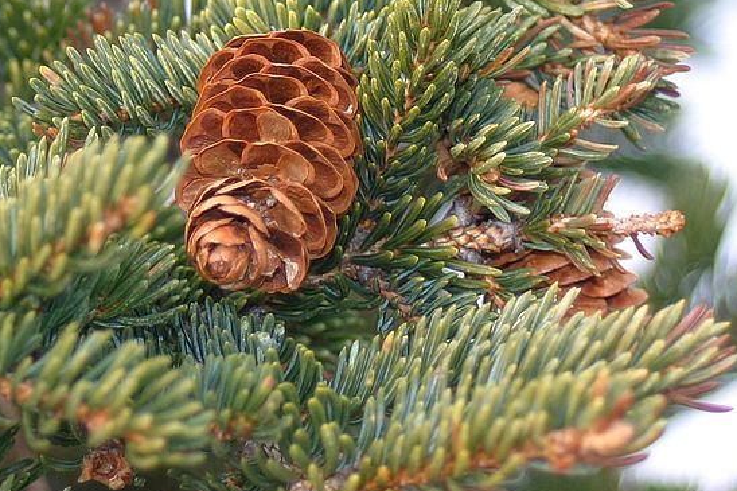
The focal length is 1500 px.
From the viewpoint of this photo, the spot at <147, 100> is 25.7 cm away.
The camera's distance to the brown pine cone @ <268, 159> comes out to 24.6 cm.
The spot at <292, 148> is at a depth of 24.3 cm.
